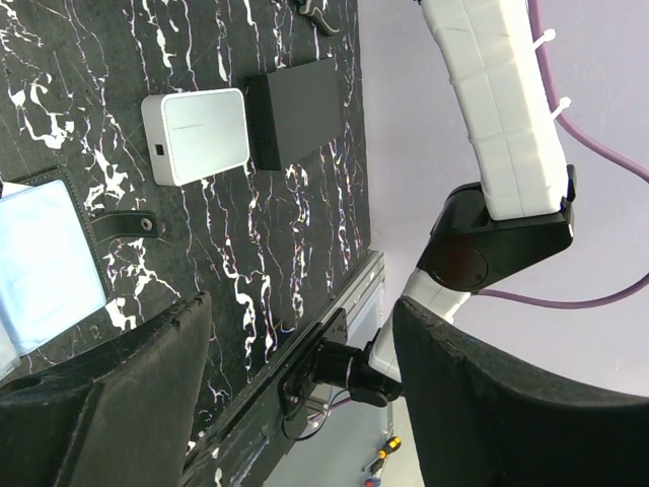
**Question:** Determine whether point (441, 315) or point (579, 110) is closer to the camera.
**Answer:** Should be point (441, 315).

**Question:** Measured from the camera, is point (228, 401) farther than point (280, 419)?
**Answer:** no

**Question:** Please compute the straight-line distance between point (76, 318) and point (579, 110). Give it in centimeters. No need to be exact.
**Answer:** It's about 67 cm.

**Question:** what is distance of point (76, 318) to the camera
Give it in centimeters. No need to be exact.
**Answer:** Around 29 cm.

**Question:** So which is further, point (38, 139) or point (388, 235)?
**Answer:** Point (388, 235) is deeper.

